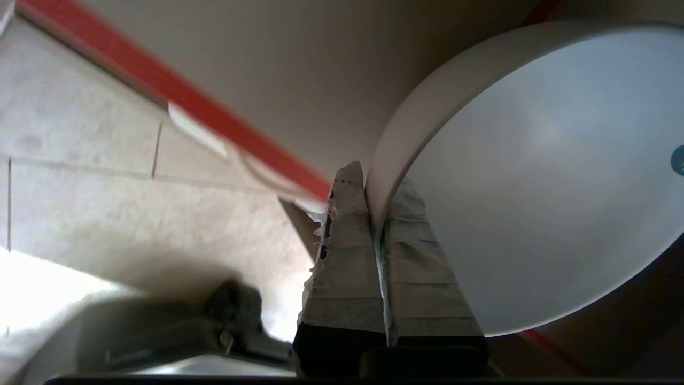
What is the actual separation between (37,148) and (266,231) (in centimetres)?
39.9

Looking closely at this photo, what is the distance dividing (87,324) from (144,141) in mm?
355

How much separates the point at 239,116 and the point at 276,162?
0.041 metres

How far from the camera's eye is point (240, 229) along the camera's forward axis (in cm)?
71.4

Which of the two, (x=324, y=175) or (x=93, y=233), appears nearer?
(x=324, y=175)

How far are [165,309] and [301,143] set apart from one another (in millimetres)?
637

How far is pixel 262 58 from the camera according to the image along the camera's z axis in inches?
8.85

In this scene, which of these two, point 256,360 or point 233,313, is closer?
point 256,360

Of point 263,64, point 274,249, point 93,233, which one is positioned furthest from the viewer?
point 274,249

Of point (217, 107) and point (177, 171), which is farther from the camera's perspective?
point (177, 171)

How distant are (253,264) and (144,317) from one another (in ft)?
0.760

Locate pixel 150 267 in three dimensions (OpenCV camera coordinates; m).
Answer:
(-0.369, 0.137, 0.668)

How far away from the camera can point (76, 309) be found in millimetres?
643

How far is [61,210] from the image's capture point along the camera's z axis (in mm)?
563

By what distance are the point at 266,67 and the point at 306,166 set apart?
0.073m

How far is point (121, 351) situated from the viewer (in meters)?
0.518

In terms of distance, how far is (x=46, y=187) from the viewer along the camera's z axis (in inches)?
21.27

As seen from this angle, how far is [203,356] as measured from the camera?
1.640 ft

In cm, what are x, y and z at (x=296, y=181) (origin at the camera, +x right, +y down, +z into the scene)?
(-3.3, -1.1, 25.9)

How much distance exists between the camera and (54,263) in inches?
23.38

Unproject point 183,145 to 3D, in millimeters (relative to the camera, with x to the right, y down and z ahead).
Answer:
(-274, -88, 598)

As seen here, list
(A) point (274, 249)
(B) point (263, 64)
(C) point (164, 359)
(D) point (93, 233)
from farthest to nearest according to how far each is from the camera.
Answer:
1. (A) point (274, 249)
2. (D) point (93, 233)
3. (C) point (164, 359)
4. (B) point (263, 64)

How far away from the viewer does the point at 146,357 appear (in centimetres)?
50.2
